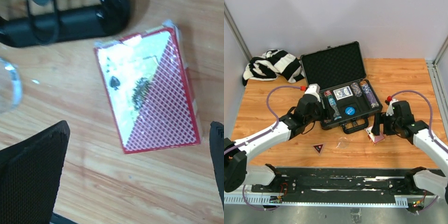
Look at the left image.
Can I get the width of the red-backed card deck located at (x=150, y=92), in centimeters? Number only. 6.5
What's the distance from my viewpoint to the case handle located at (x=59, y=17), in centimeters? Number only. 20.1
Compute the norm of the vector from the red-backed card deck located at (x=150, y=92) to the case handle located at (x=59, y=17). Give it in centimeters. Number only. 9.2
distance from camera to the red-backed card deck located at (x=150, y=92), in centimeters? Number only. 19.5
